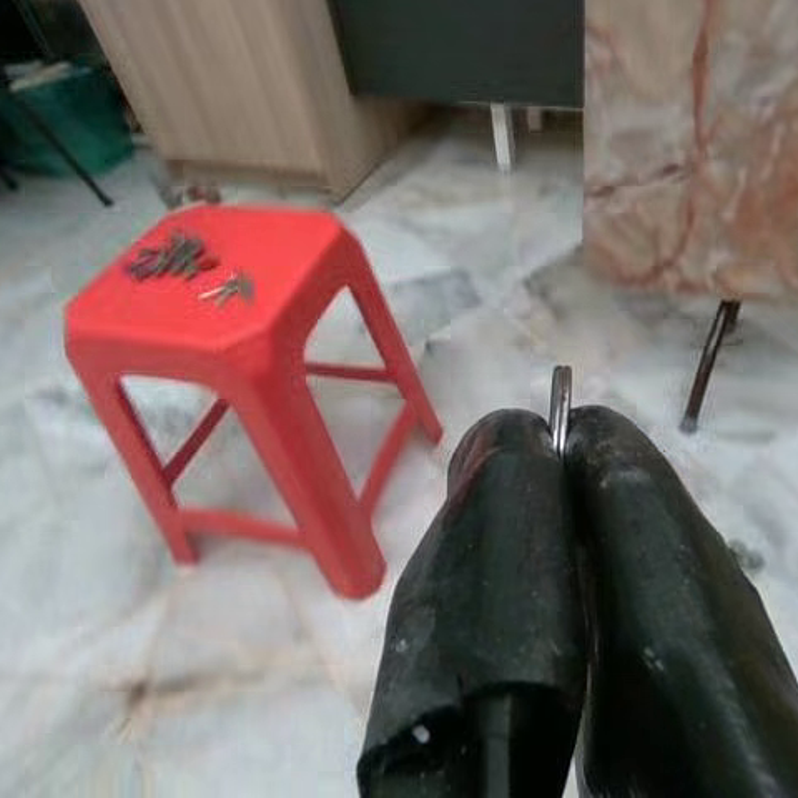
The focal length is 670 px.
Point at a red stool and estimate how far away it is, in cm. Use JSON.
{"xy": [210, 348], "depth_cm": 66.5}
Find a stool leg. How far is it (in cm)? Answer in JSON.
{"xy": [113, 408], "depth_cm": 77.6}
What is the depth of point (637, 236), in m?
0.924
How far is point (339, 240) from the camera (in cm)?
81.0
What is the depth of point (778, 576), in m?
0.899
